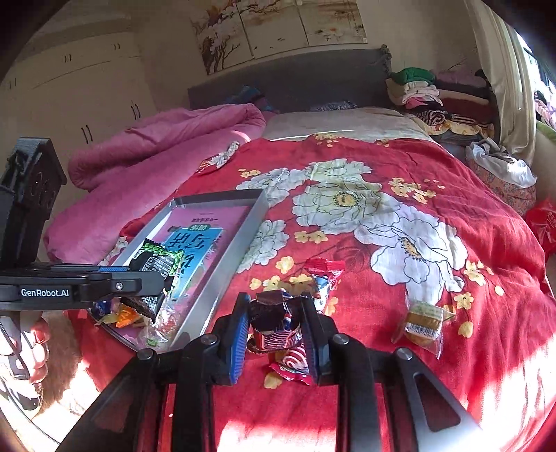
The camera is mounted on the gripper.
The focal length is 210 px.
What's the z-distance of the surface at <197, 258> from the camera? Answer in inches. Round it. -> 12
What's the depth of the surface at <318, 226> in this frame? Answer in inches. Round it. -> 11
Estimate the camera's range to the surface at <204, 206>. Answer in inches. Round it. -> 16
